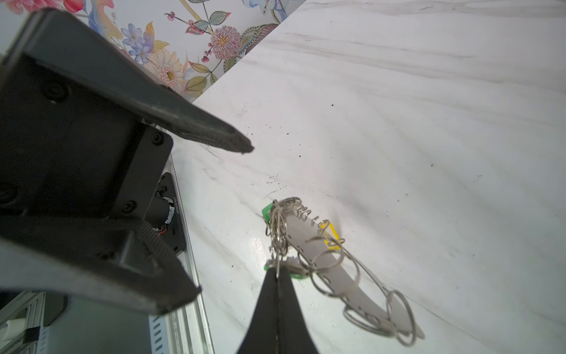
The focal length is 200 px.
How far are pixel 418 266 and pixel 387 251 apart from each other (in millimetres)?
36

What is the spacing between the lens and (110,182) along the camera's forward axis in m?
0.11

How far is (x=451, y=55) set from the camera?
1.057 ft

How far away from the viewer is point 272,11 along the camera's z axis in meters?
0.57

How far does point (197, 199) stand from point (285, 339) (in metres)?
0.42

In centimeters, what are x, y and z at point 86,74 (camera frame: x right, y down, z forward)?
(-6.3, -2.9, 6.6)

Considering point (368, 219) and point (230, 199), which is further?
point (230, 199)

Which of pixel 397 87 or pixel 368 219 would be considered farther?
pixel 397 87

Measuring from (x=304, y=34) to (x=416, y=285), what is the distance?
511 mm

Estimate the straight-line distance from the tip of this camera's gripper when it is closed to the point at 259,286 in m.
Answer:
0.26

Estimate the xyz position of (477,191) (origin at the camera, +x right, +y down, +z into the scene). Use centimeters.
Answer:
(25.6, 2.8, 25.1)

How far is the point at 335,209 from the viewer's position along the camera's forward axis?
31.4 cm

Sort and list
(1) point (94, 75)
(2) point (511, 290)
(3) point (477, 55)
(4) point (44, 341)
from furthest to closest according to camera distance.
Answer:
(4) point (44, 341) > (3) point (477, 55) > (2) point (511, 290) > (1) point (94, 75)

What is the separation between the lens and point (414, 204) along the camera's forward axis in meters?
0.27

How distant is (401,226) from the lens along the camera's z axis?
0.27 metres

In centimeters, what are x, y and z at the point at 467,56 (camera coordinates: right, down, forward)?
(30.3, -16.4, 31.2)

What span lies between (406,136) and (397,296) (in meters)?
0.21

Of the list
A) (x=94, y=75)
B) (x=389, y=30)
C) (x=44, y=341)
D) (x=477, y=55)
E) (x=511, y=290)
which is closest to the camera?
(x=94, y=75)

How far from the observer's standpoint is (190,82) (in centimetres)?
60.1

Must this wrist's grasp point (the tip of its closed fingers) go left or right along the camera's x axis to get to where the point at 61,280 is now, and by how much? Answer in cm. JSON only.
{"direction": "left", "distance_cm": 6.0}

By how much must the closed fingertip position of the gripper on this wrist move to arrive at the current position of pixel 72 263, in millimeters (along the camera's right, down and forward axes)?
(-58, -24, -37)

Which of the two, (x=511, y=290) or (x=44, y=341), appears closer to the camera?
(x=511, y=290)

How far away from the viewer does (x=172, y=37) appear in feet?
1.66

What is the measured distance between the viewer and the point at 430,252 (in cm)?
24.9

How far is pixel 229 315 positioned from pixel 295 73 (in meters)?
0.46

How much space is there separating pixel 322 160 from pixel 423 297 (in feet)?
0.71

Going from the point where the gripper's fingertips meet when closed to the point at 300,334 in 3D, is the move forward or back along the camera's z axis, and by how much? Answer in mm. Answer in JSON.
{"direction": "back", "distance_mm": 35}
